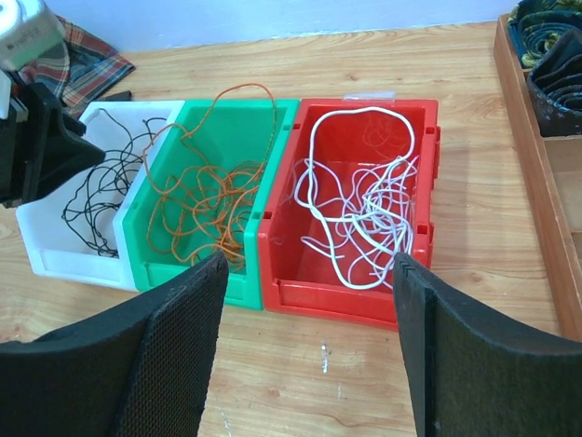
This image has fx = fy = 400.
Question: Horizontal direction for moving the red bin at column 345, row 302 to the green bin at column 243, row 283? (left/right)
a) left b) right
Answer: a)

Question: Assess: does a 0.2 m forward motion of the gripper leave the fingertips short of the green bin at column 243, row 283?
a) Yes b) No
Answer: b)

